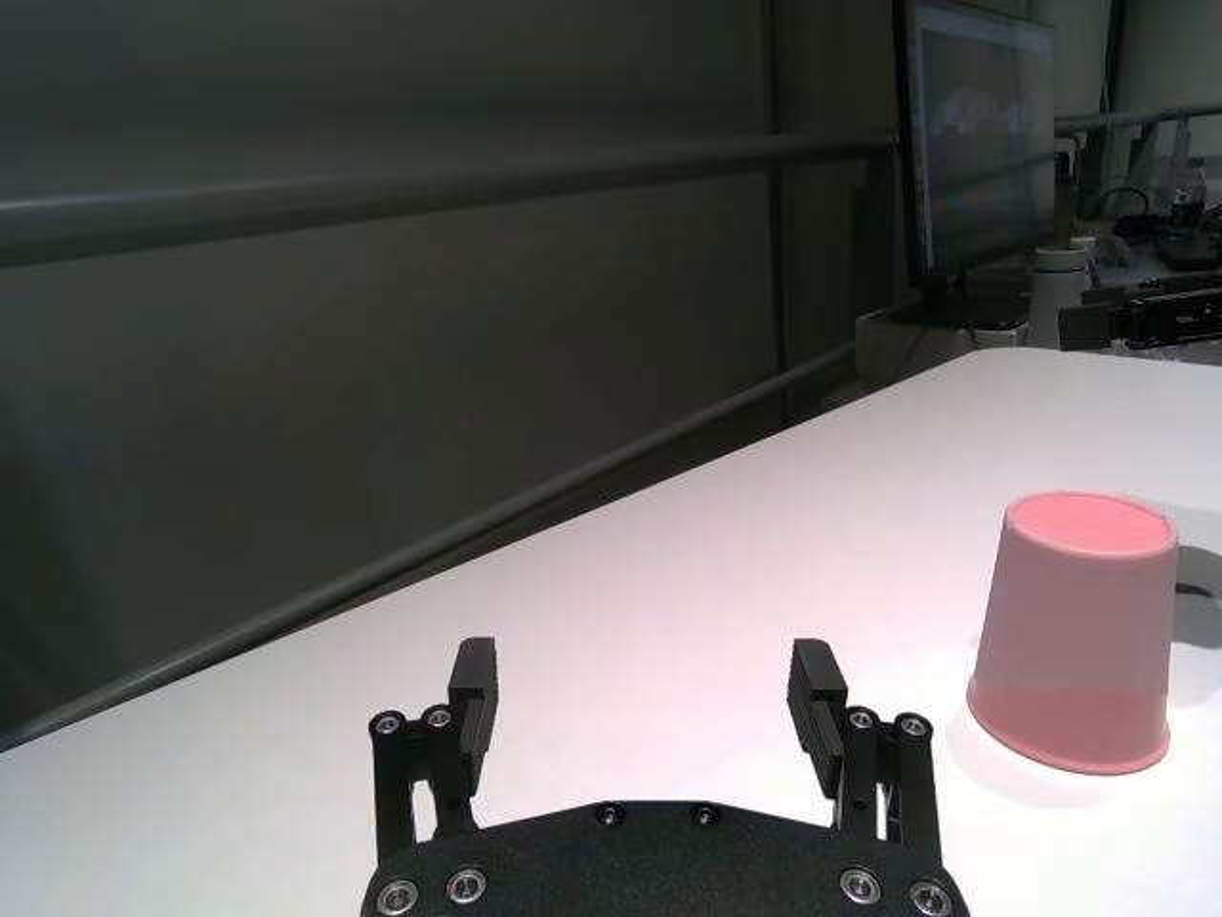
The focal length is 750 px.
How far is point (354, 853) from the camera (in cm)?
26.1
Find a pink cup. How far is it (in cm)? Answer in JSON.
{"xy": [1066, 688], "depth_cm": 25.3}
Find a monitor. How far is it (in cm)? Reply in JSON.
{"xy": [974, 67], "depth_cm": 107.1}
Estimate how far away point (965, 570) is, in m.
0.394
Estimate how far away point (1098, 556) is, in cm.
24.0
